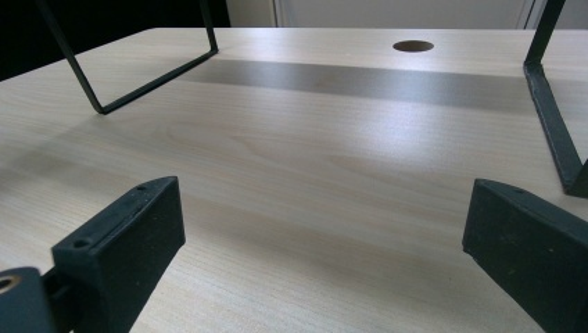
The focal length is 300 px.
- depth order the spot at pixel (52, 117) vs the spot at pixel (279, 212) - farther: The spot at pixel (52, 117).
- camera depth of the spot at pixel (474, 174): 13 centimeters.
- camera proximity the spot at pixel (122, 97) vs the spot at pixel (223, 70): The spot at pixel (122, 97).
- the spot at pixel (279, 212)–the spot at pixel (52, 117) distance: 19 centimeters.
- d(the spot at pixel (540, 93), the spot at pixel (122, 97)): 27 centimeters.
